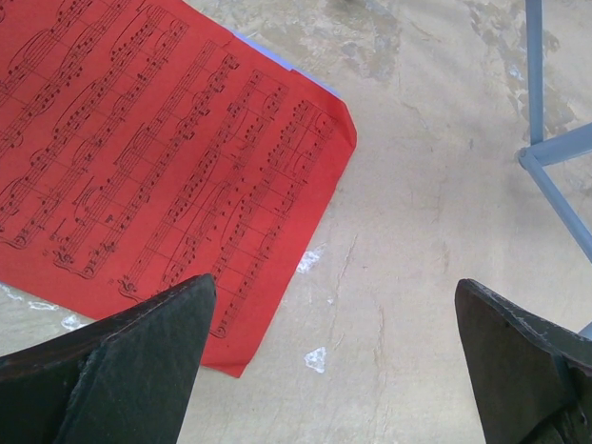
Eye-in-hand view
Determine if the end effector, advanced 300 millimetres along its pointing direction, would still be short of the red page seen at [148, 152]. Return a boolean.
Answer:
False
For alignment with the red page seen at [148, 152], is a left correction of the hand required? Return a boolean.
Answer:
True
